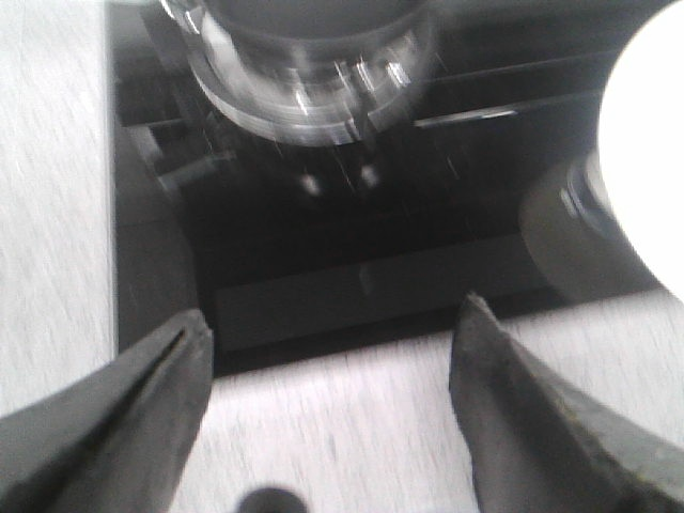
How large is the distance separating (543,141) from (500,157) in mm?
33

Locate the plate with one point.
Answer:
(648, 160)

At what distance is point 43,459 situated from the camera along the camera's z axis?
0.061m

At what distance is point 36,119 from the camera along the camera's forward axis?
362 mm

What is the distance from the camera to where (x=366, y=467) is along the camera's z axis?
0.268 m

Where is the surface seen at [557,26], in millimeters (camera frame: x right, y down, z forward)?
(162, -156, 399)

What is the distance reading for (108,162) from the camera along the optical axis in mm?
347

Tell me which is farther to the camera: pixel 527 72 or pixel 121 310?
pixel 527 72

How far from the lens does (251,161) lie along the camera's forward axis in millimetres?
347

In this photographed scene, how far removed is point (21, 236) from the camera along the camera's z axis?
0.323 meters

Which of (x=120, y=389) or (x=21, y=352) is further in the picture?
(x=21, y=352)

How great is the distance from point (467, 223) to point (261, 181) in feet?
0.442

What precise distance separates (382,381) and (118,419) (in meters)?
0.225

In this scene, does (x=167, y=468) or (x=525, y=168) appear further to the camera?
(x=525, y=168)

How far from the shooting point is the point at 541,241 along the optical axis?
0.324 m

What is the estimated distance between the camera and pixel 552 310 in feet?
1.001

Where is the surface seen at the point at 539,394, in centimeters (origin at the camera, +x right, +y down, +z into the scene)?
(3.1, 2.6, 8.3)

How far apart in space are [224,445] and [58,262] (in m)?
0.149
